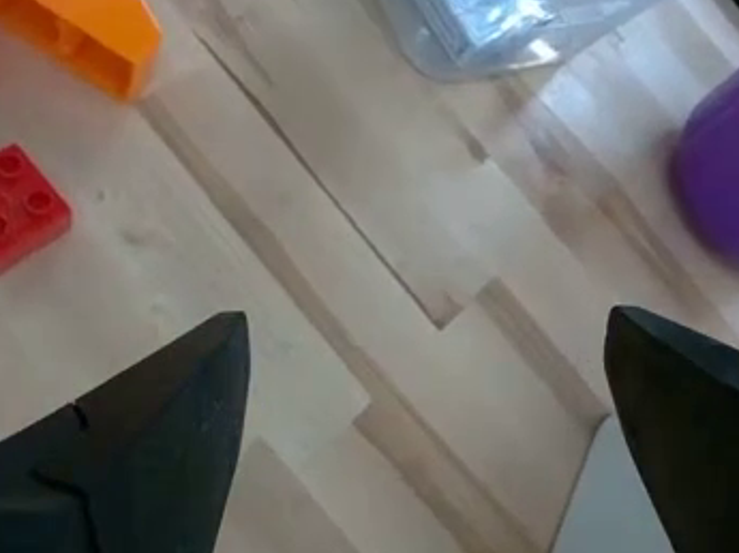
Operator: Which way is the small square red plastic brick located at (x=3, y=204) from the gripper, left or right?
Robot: left
